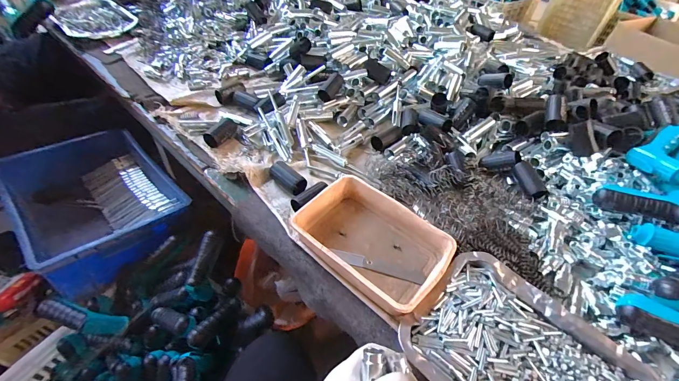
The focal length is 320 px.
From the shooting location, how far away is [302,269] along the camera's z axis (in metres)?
0.43

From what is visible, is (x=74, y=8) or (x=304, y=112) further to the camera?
(x=74, y=8)

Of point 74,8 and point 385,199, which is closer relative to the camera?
point 385,199

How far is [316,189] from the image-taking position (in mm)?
506

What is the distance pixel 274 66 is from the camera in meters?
0.79

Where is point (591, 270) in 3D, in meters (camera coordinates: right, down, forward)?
(0.373, 0.119, 0.472)

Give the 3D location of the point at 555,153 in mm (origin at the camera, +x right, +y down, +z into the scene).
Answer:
(410, -70, 604)

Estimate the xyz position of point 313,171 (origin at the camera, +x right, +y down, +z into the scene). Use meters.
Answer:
(-0.047, -0.035, 0.579)

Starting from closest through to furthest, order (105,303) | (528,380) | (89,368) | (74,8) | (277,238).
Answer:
(528,380), (277,238), (89,368), (105,303), (74,8)

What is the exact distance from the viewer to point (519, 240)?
47.6cm

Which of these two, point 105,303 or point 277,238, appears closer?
point 277,238

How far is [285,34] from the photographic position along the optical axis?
89.6 centimetres

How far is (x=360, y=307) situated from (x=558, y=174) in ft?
1.47

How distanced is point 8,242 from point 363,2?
1171 millimetres

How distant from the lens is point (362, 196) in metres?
0.52

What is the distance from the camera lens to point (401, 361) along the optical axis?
30.0 cm

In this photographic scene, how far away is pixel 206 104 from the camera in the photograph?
0.68 meters

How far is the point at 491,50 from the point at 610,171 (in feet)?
1.78

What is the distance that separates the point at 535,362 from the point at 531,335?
0.095 feet

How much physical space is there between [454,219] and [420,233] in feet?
0.18

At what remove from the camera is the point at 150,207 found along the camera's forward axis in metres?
0.77

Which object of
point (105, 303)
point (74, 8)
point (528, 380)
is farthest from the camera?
point (74, 8)

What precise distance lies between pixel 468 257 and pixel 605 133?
36.8 cm
